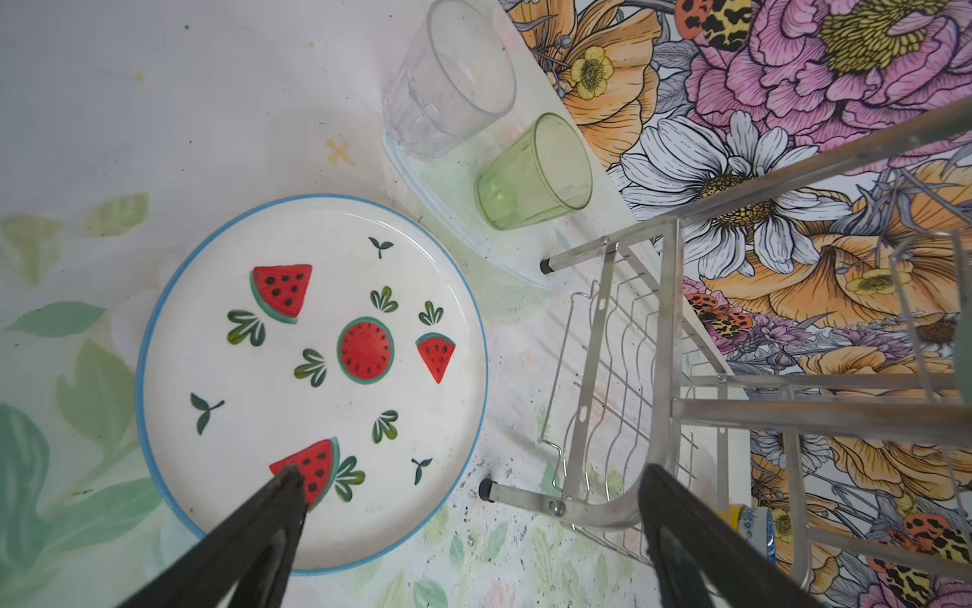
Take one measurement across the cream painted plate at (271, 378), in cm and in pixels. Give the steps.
True size ≈ 20.2 cm
Edges: (150, 321), (476, 437)
Apparent size = √((476 − 150)² + (437 − 321)²) = 346 px
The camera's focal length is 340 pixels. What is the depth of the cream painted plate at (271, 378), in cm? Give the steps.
Distance from the camera = focal length × true size / apparent size = 340 × 20.2 / 346 = 19.8 cm
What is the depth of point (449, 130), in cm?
26.4
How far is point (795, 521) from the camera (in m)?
0.359
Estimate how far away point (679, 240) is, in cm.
27.5
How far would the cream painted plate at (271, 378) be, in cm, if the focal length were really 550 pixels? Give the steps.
Distance from the camera = focal length × true size / apparent size = 550 × 20.2 / 346 = 32.1 cm
